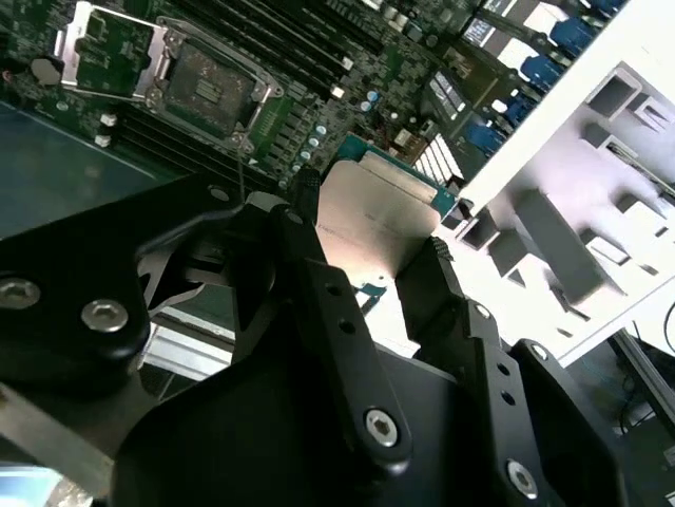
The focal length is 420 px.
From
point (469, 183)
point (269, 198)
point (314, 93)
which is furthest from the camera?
point (314, 93)

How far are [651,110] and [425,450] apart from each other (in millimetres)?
384

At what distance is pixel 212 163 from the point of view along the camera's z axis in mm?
366

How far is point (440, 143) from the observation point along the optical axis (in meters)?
0.303

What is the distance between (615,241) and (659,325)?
4.629ft

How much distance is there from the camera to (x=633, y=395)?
191.1 cm

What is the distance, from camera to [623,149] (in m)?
0.346

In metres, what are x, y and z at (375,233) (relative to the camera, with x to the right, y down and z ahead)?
(0.014, -0.006, 0.146)

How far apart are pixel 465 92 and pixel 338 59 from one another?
0.111m

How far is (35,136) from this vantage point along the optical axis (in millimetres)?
326

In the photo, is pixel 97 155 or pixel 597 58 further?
pixel 97 155

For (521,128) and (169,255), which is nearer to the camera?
(169,255)

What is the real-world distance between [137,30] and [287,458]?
1.126ft

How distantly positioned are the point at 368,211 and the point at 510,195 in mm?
307

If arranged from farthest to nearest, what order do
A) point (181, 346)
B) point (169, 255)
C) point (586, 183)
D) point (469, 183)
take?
point (181, 346) > point (586, 183) > point (469, 183) > point (169, 255)

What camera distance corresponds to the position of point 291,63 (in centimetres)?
31.9

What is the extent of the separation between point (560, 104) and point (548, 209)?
0.677ft

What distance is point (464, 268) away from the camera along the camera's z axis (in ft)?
1.515

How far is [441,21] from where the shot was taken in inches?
11.86

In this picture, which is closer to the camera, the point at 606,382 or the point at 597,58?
the point at 597,58

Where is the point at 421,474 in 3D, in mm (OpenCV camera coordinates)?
(13, 35, 65)

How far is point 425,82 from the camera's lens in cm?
32.7

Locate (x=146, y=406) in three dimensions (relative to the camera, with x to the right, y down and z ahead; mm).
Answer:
(-29, 23, 63)
